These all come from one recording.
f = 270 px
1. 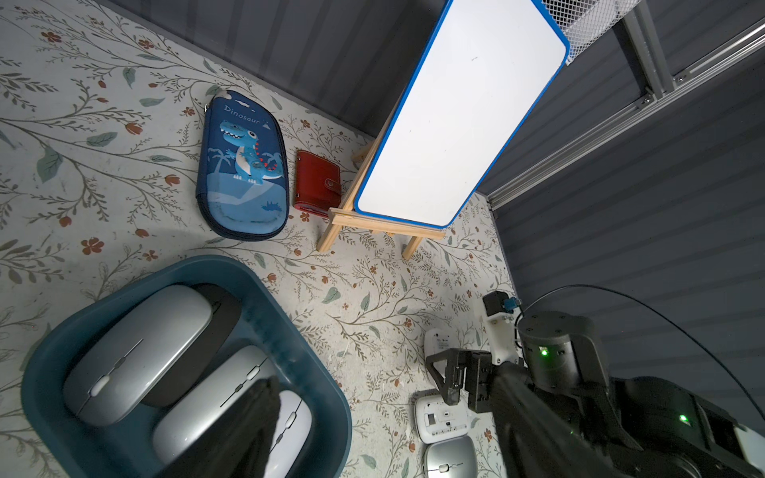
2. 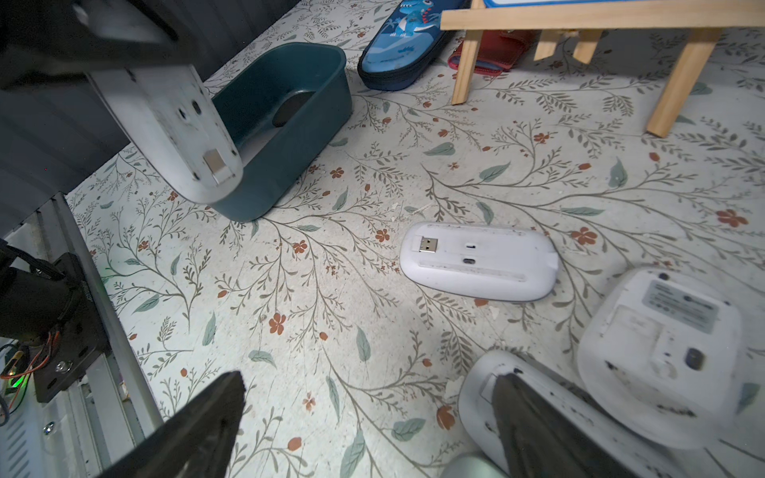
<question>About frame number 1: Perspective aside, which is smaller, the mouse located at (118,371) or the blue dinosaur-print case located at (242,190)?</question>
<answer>The mouse</answer>
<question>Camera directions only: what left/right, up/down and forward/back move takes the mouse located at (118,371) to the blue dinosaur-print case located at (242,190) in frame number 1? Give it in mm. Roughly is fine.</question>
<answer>29 millimeters to the right, then 157 millimeters up, then 136 millimeters forward</answer>
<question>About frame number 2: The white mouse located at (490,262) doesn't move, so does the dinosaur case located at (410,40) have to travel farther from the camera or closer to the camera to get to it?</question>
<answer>Closer</answer>
